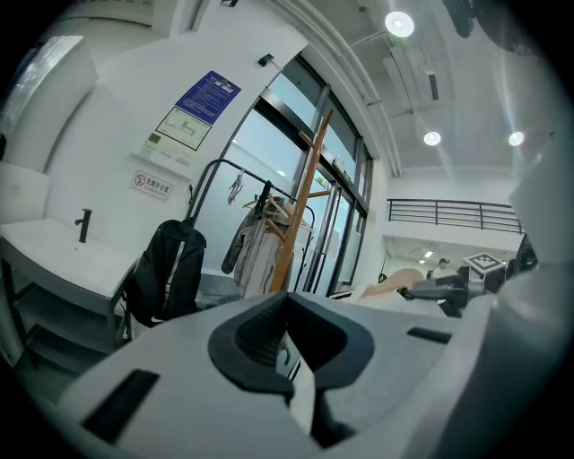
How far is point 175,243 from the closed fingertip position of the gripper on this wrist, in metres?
0.751

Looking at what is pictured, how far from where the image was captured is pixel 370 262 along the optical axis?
2.967 m

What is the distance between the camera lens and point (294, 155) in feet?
5.423

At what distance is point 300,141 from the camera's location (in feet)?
5.341

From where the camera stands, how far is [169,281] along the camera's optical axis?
50.7cm

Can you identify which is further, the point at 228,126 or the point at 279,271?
the point at 228,126

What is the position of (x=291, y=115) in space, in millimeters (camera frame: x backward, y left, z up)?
(-1389, -65, 1374)

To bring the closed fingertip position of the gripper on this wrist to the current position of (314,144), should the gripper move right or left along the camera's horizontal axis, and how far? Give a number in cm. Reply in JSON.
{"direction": "right", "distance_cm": 10.4}

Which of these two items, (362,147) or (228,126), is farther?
(362,147)

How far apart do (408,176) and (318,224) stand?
4.147 metres

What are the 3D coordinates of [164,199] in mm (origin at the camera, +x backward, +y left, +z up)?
(-635, 723, 161)

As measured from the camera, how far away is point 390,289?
24.1 cm

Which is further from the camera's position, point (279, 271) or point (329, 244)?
point (329, 244)

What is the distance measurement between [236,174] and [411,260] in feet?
19.061

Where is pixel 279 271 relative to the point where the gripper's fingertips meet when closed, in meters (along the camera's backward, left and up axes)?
(-0.312, 0.031, -0.091)

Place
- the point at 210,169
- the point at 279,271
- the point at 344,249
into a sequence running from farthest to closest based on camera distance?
the point at 344,249 → the point at 210,169 → the point at 279,271

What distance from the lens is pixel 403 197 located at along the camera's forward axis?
3.420 m

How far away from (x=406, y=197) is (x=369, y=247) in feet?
7.512

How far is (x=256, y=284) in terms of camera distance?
93.1 cm

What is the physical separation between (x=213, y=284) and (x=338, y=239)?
2.124 metres

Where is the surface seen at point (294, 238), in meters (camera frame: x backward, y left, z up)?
(-0.435, -0.026, -0.040)

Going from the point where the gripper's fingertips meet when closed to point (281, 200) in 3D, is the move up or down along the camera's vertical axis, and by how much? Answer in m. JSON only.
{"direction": "up", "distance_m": 0.247}

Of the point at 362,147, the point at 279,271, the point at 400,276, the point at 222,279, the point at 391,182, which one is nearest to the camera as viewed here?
the point at 400,276

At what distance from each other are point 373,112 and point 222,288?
4401mm

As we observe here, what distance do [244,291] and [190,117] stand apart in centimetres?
126.4

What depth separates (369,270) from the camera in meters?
2.977

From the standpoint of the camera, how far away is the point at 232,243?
3.522 feet
